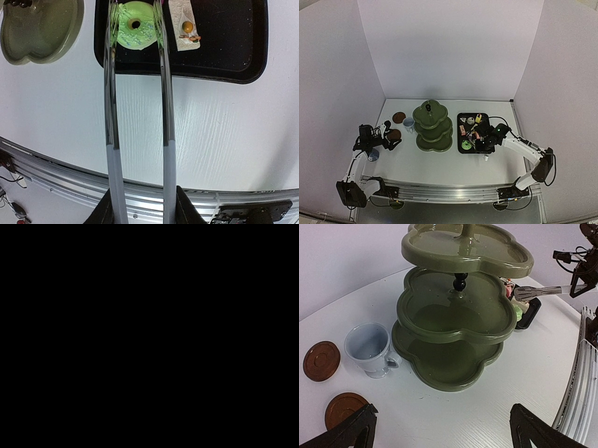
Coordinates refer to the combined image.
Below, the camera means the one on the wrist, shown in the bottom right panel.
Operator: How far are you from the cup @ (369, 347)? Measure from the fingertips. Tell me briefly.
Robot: From the end effector fingertips to the cup @ (369, 347) it is 10.6 in.
